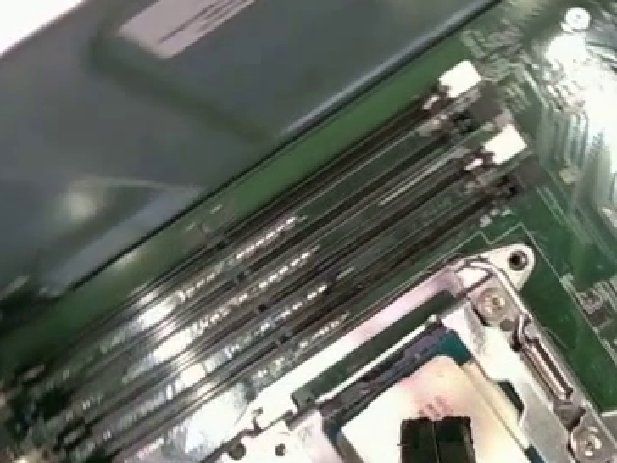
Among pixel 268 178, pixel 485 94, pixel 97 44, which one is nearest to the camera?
pixel 97 44

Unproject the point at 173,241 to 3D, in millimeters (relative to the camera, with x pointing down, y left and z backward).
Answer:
(3, 37, -194)

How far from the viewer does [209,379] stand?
0.640 feet

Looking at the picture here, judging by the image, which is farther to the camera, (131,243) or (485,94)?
(131,243)

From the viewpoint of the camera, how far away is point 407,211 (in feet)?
0.608

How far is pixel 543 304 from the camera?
0.184 metres

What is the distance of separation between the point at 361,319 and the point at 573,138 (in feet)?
0.258

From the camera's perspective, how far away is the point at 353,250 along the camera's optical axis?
0.188 m

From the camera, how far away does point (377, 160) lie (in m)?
0.185

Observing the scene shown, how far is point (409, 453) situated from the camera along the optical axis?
0.129m

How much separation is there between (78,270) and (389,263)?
0.086m

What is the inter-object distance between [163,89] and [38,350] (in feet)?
0.413

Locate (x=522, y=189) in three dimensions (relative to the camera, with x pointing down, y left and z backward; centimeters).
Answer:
(-1.1, -5.5, -16.6)

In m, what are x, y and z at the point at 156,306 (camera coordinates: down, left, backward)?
(0.020, 0.042, -0.196)

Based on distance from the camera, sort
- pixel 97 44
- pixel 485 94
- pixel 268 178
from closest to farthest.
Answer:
pixel 97 44 → pixel 485 94 → pixel 268 178

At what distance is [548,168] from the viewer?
18.2cm

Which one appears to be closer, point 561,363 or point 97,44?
point 97,44

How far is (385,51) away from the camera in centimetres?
16.8

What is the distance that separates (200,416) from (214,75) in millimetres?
118

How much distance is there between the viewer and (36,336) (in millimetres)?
201

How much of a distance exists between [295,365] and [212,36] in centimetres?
12.0

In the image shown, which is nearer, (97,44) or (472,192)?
(97,44)

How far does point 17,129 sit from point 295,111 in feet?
0.294
